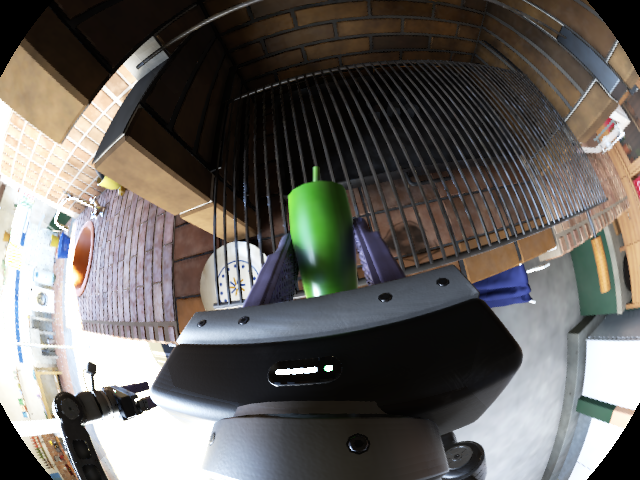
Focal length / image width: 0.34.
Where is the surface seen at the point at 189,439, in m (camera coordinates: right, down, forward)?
(-1.275, 1.949, 1.178)

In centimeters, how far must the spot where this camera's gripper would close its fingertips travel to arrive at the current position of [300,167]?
42.8

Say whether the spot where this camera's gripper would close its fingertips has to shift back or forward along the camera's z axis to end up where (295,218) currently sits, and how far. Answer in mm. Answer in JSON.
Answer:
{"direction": "back", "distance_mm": 28}

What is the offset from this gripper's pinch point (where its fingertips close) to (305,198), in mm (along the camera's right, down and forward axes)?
(-15, -29, -30)

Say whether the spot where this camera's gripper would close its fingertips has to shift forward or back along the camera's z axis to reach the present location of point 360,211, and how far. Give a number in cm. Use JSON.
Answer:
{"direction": "forward", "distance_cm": 32.0}

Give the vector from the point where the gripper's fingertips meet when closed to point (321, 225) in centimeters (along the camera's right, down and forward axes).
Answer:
(-0.4, -0.9, -3.7)

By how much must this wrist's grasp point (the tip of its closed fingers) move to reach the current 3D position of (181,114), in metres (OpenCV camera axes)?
(-0.228, -0.200, 0.071)

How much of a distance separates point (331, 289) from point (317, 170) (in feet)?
0.332

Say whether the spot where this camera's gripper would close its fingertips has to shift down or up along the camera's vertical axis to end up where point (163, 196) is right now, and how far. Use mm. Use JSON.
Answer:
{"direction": "up", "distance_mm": 69}

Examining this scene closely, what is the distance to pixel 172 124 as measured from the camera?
241mm

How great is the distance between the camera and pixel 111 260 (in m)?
0.646

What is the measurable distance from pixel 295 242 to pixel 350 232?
0.041 metres

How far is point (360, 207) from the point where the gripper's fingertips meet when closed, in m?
0.344

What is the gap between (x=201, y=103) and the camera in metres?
0.317

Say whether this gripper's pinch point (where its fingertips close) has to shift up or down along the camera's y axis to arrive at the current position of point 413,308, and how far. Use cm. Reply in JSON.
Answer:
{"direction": "down", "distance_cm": 2.2}

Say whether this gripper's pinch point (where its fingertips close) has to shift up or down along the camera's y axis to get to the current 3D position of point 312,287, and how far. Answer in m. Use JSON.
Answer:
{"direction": "down", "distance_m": 0.034}

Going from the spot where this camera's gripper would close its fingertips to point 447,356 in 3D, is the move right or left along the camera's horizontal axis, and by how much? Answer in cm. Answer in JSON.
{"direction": "right", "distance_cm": 2.5}

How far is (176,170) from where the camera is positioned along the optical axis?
250 mm

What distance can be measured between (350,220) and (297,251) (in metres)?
0.046

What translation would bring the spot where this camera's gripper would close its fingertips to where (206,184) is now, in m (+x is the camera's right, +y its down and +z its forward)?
(-0.199, -0.094, 0.142)
